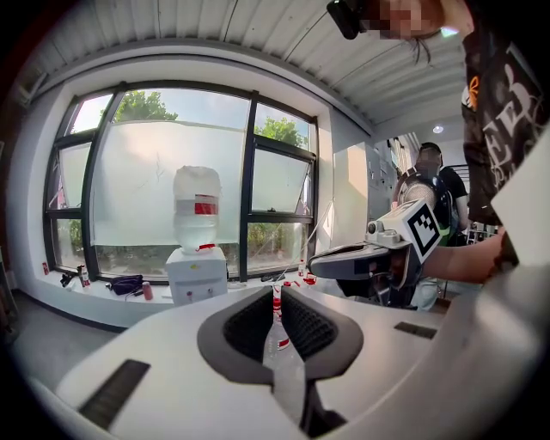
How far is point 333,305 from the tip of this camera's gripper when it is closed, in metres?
0.049

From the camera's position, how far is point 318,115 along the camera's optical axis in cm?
156.3

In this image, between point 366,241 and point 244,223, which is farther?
point 244,223

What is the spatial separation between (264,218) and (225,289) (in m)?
0.846

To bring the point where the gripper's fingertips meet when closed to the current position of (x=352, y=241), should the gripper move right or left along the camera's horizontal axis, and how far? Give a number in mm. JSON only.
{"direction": "right", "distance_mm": 750}

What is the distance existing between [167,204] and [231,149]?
0.860 meters

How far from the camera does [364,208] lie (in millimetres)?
1084

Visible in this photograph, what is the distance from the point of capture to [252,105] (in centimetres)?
120.3

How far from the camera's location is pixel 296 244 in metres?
1.738

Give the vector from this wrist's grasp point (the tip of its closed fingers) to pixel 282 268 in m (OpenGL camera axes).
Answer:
(0.054, -0.529, -1.453)

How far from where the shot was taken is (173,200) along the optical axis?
40.82 inches

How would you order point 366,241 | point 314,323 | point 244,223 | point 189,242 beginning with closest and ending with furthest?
point 314,323 → point 366,241 → point 189,242 → point 244,223

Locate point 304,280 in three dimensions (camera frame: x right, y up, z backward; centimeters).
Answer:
(25.8, -55.6, -115.3)

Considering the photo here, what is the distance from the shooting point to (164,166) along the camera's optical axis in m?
0.968

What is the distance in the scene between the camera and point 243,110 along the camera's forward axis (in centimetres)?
123.1

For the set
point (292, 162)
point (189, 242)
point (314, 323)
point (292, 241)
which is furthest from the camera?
point (292, 241)

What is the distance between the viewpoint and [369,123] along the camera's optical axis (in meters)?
1.748

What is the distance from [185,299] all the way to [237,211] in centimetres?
92.8

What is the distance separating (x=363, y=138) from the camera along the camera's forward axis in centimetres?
177.9

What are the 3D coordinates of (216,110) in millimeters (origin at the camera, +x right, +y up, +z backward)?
(-685, 1252, -1112)

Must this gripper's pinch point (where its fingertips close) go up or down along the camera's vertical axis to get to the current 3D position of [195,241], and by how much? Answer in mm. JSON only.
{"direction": "down", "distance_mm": 53}

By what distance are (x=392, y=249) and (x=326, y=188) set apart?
1.525 meters

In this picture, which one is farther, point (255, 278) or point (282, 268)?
point (282, 268)

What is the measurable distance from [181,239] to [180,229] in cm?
5.5

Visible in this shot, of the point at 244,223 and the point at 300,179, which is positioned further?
the point at 300,179

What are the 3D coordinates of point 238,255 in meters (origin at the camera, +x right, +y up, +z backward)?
(-0.399, -0.348, -1.283)

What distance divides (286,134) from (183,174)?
1.442 metres
